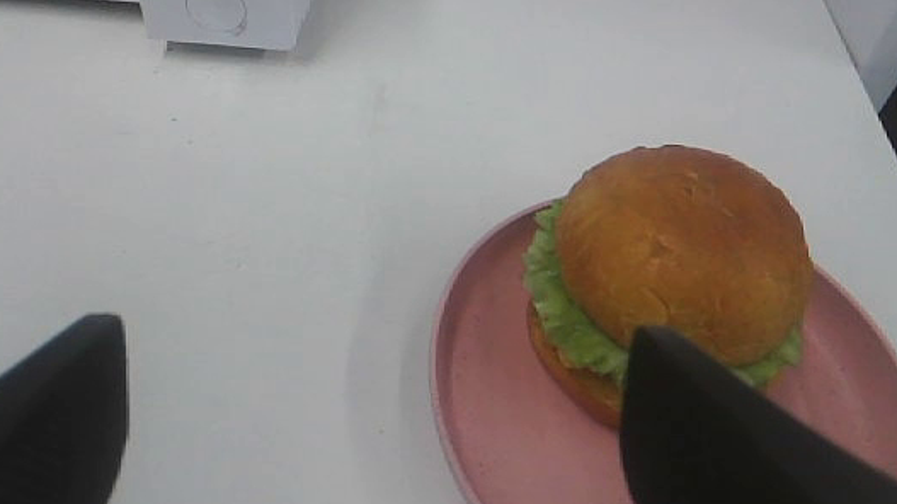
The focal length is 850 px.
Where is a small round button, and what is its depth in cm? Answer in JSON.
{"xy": [217, 9], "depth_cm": 49.5}
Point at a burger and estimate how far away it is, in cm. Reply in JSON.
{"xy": [678, 239], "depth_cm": 31.3}
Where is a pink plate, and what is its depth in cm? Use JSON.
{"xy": [538, 470], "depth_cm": 35.1}
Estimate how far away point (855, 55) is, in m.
0.55
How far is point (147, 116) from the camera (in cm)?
49.4
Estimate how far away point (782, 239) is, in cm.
31.2
